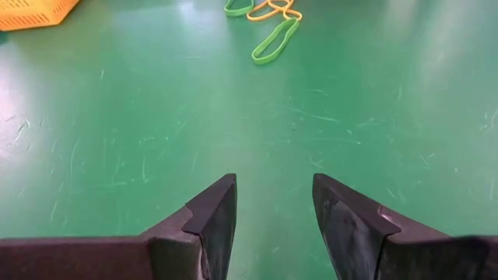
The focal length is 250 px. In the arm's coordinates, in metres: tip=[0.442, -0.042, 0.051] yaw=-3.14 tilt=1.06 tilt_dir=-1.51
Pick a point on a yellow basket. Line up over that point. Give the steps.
Yellow basket: pixel (25, 14)
Going straight down, the gripper lands at: (278, 231)
Gap right in the picture ≈ -0.323 m
Gap up in the picture ≈ 0.299 m
Picture right, in the arm's axes = (cos(yaw), sin(yaw)) = (cos(-3.14), sin(-3.14)) = (-1.000, -0.002)
Picture up, in the arm's axes = (-sin(yaw), cos(yaw)) = (0.002, -1.000)
Move = gap right × picture right + gap up × picture up = -0.323 × (-1.000, -0.002) + 0.299 × (0.002, -1.000) = (0.324, -0.298) m
Target = tip + move = (0.442, -0.042) + (0.324, -0.298) = (0.766, -0.340) m
Length of the move = √(0.324² + (-0.298)²) = 0.440 m
Lined up to begin with (within 0.02 m)? 0.440 ≥ 0.02, so no
